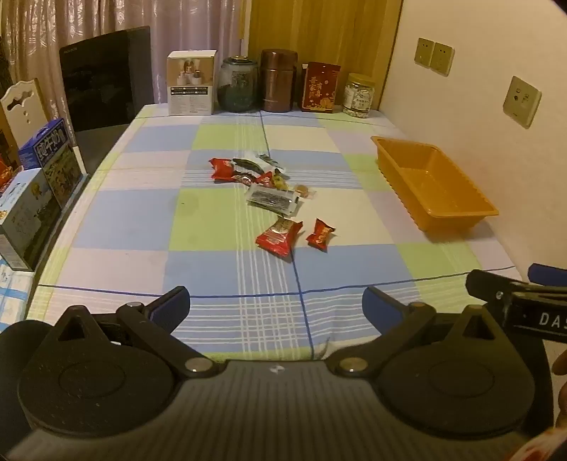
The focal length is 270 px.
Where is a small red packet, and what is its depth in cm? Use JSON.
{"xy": [321, 235], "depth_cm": 38.7}
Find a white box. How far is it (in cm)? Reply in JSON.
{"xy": [191, 83], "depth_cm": 64.3}
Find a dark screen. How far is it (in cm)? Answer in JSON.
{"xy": [106, 78], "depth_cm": 71.3}
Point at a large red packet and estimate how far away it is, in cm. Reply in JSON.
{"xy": [279, 235], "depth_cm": 36.6}
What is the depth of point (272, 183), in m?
0.470
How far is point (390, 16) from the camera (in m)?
0.642
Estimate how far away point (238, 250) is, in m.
0.372
